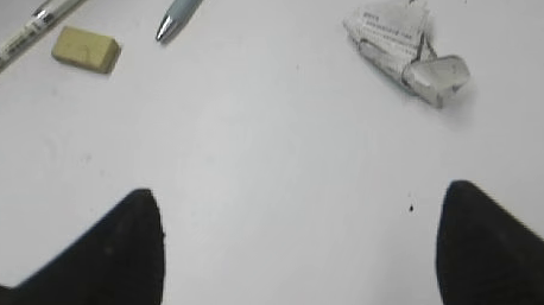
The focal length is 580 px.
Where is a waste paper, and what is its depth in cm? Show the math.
Pixel: (408, 49)
Edges: (375, 3), (444, 103)
Size in pixels = √((444 − 375)² + (103 − 3)²) = 121 px
Actual size ≈ 7.3 cm
Distance from the camera = focal length × actual size ÷ size in pixels = 580 × 7.3 ÷ 121 = 35.0 cm
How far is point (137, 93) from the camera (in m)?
0.346
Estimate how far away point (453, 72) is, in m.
0.305
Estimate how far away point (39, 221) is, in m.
0.320
